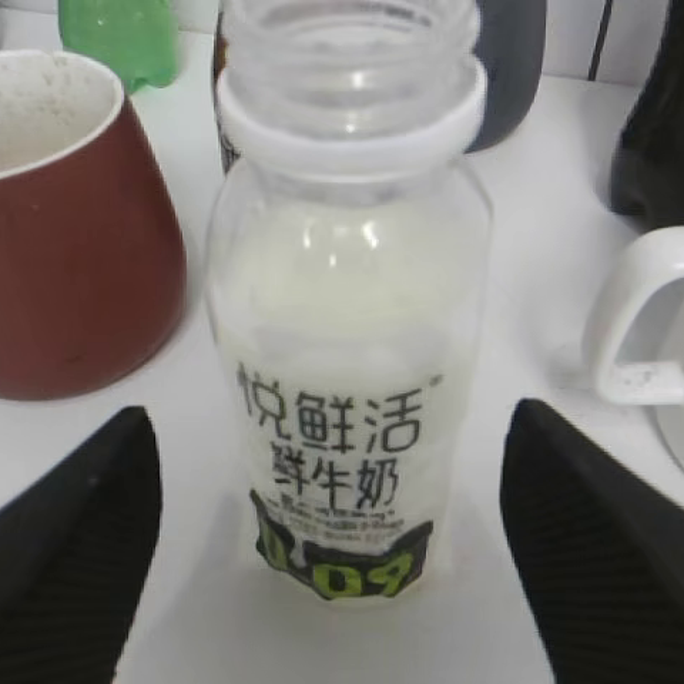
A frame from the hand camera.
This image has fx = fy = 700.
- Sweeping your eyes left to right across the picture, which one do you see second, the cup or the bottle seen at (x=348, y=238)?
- The bottle.
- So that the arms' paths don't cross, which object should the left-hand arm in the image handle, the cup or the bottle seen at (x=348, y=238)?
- The cup.
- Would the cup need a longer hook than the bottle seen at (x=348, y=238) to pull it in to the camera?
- Yes.
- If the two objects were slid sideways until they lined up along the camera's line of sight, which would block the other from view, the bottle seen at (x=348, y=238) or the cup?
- The bottle.
